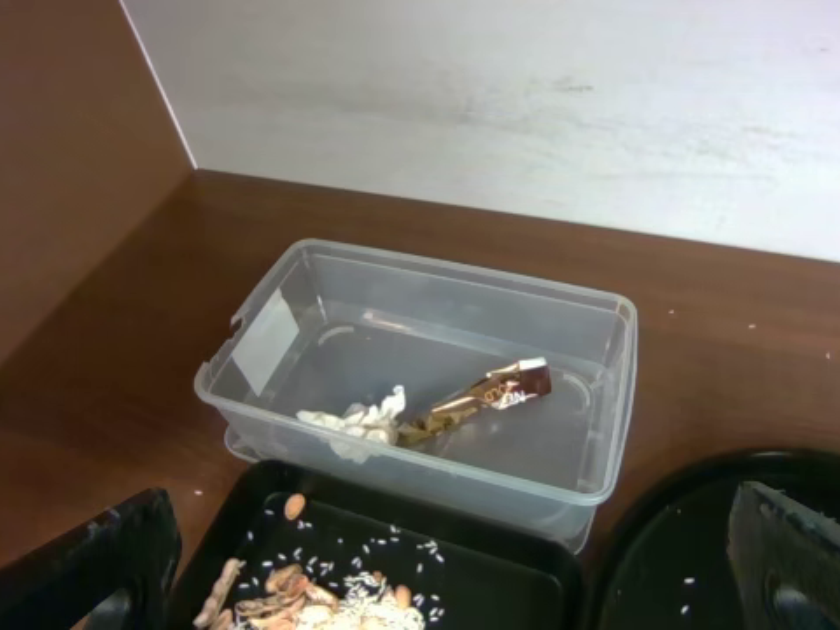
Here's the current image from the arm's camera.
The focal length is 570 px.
I need to line up with the gold-brown wrapper at pixel [513, 384]. How far sideways?
Options: right: 4.9 cm | left: 4.9 cm
right: 4.9 cm
